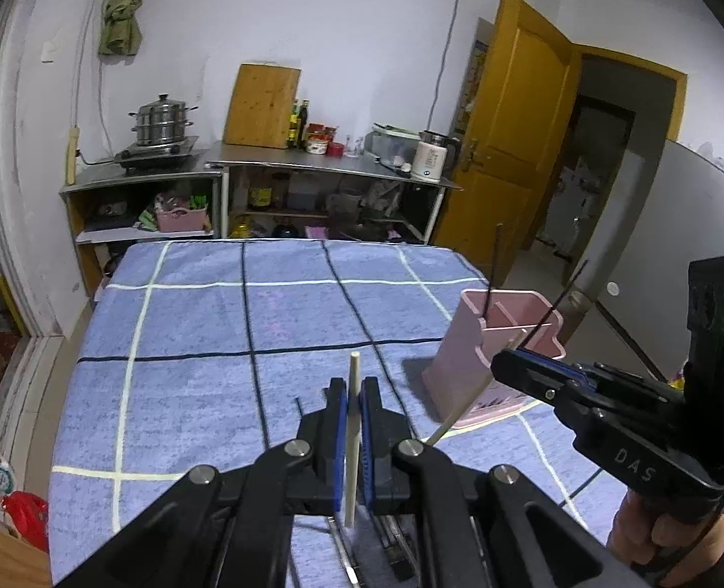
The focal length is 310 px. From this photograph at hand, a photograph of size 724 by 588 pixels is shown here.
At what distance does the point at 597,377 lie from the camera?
0.138 meters

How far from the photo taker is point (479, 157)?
4.818 ft

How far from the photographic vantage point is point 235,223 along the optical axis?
57.26 inches

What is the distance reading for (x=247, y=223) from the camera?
1536mm

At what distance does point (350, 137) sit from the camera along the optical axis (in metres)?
1.480

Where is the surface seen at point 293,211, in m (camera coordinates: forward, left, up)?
(1.547, 0.352, 0.430)

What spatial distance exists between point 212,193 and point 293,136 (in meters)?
0.561

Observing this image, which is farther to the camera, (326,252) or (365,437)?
(326,252)

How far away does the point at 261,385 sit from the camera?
330 mm

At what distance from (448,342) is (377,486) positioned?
0.996 ft

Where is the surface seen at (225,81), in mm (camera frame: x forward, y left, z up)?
(1147, 655, 1056)

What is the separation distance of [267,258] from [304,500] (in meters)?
0.520

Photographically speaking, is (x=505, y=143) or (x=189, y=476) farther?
(x=505, y=143)

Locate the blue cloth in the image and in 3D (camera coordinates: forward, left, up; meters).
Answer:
(195, 394), at (0.294, 0.184, -0.110)

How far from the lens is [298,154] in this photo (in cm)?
132.5

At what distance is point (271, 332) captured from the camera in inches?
15.82

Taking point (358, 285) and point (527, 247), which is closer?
point (358, 285)

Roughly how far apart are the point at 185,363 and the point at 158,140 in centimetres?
113.2
